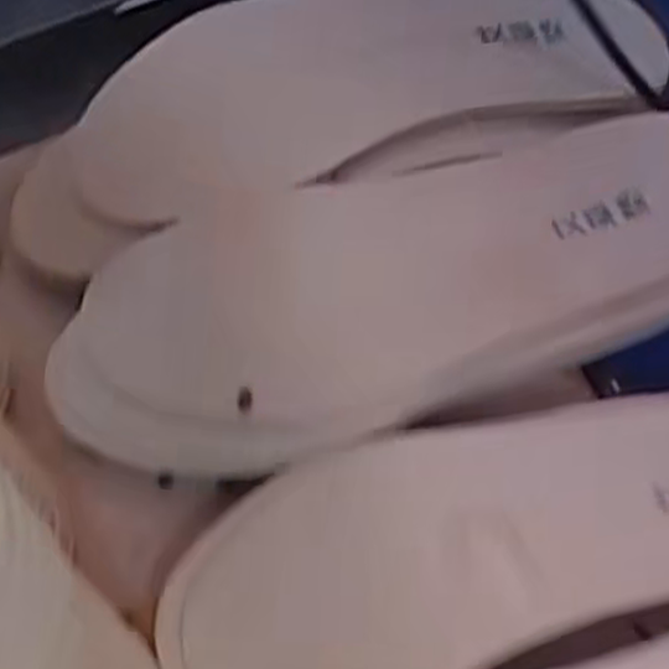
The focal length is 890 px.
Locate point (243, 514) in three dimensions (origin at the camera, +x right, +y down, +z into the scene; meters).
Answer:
(-0.033, 0.067, 0.320)

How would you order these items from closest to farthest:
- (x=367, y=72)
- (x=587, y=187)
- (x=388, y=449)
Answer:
1. (x=388, y=449)
2. (x=587, y=187)
3. (x=367, y=72)

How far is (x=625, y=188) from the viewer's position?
14.31 inches

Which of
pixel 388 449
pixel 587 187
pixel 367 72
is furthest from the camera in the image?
pixel 367 72

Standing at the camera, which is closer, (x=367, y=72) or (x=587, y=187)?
(x=587, y=187)

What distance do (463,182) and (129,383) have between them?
0.146m

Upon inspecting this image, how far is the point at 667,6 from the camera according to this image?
43.3cm

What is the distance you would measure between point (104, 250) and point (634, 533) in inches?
8.92

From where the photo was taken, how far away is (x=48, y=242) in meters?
0.362

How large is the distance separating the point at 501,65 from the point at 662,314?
12.6cm

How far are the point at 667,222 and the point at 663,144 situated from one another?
35 mm

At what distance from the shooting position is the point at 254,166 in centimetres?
36.8

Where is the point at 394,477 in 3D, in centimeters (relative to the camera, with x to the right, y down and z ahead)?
(2.2, 5.2, 31.6)

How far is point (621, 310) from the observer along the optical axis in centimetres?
34.3

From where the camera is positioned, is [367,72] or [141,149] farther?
[367,72]

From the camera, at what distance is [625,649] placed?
279 mm

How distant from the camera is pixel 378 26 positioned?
1.315ft

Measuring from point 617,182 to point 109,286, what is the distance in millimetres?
199

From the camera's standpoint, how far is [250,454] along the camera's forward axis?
320mm

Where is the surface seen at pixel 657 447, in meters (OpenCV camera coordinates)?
(0.116, 0.042, 0.317)

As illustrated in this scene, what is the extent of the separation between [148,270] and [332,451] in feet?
0.318

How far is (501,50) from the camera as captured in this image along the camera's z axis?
0.403 m

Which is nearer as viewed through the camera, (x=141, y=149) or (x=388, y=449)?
(x=388, y=449)
